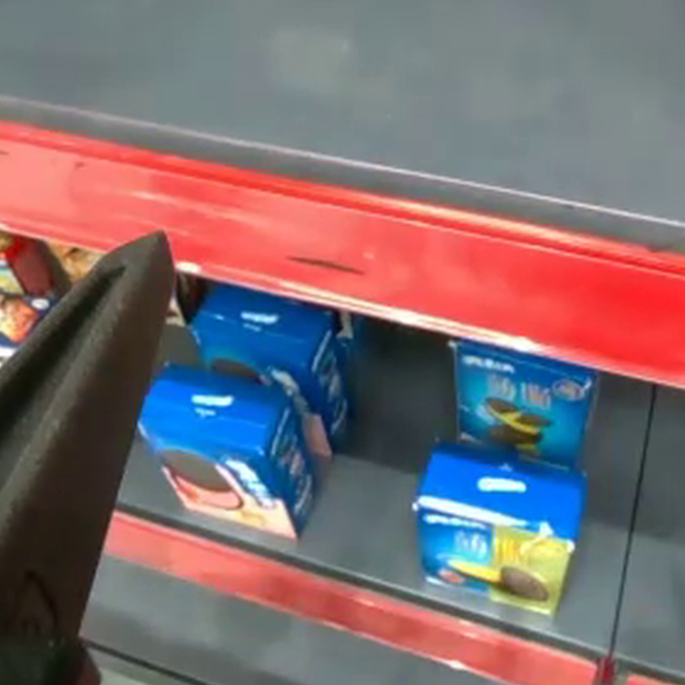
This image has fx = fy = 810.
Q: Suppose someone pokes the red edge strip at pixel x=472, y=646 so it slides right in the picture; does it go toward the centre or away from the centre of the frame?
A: away from the centre
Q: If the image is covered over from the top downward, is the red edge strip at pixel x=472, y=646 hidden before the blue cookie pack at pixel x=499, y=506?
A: no
